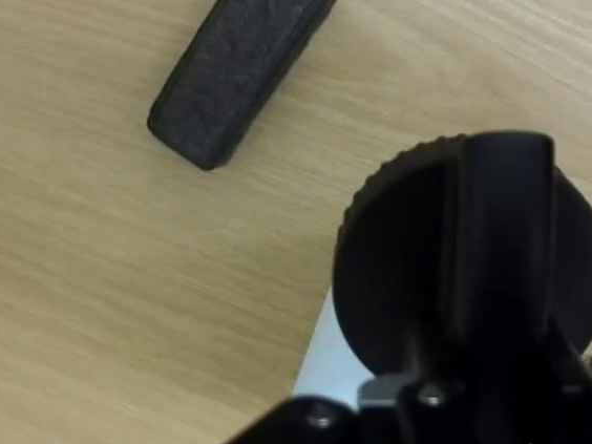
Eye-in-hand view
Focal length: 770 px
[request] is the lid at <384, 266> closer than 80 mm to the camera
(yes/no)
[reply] No.
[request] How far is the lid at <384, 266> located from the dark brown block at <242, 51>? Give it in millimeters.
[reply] 268
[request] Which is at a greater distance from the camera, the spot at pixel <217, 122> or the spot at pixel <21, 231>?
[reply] spot at pixel <21, 231>
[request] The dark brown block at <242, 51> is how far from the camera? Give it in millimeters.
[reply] 426
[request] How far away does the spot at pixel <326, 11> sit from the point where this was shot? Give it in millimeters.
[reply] 428
